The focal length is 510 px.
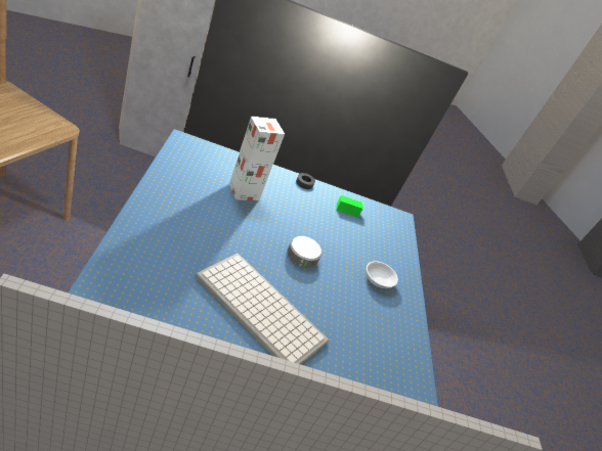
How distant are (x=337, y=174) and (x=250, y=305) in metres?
0.90

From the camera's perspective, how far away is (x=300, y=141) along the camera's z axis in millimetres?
1836

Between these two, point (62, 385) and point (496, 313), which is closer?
point (62, 385)

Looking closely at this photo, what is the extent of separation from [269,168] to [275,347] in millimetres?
508

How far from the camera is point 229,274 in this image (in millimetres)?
1163

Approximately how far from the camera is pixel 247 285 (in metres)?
1.15

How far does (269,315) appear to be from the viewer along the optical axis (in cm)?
111.6

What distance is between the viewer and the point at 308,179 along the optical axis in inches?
62.30

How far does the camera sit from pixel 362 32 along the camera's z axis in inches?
62.33

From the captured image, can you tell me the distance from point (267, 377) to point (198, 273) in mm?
445

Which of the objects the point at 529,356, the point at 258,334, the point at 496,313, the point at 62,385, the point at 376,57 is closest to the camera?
the point at 62,385

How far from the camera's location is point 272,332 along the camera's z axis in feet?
3.54

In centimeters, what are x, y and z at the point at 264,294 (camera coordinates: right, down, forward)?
(-8.2, 15.4, 115.4)

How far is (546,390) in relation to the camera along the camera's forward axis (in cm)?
244.4

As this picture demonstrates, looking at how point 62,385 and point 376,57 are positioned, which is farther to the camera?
point 376,57

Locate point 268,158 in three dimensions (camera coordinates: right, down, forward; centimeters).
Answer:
(-8.4, -17.6, 133.7)

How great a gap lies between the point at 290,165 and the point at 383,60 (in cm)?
50.5
